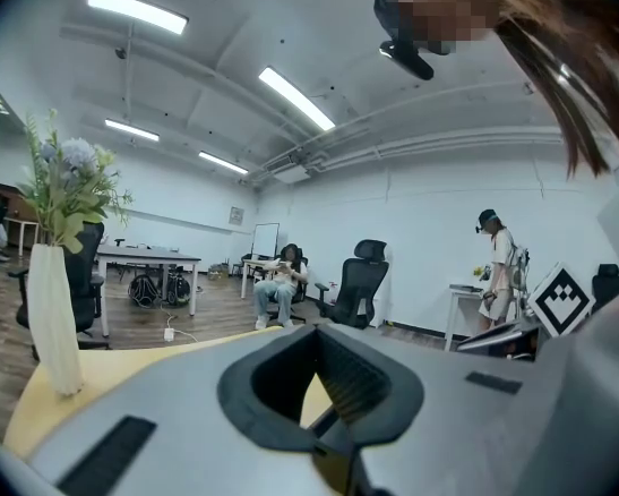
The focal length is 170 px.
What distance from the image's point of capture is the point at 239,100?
2.13m

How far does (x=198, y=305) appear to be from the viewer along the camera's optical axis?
2.29 metres

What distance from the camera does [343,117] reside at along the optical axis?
8.657ft

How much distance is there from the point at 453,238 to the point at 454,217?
0.30 m

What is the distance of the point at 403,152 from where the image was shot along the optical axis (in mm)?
2159

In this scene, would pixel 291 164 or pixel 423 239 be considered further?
pixel 291 164

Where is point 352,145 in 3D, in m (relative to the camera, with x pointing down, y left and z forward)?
(-2.064, -0.862, 3.040)

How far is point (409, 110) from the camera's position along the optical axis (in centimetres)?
207.0

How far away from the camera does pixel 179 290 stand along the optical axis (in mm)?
2110

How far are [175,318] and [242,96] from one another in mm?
3435

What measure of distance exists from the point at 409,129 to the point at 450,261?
2.33m

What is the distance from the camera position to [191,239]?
166.76 inches

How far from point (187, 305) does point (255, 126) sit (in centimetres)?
350.3

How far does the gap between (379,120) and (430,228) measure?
203.8 centimetres

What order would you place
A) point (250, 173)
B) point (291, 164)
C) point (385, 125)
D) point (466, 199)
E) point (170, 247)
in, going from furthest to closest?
1. point (250, 173)
2. point (170, 247)
3. point (291, 164)
4. point (385, 125)
5. point (466, 199)

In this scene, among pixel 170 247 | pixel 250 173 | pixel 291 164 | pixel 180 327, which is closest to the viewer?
pixel 180 327

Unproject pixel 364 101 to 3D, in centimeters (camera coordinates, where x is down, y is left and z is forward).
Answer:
(-242.1, -91.0, 218.8)

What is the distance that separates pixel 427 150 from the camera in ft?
6.35

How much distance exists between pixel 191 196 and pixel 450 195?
18.803ft

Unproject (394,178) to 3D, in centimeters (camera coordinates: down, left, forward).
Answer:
(-120.5, -147.1, 262.9)

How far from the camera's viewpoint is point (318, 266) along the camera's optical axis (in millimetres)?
3494

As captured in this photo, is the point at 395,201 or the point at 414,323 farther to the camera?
the point at 395,201
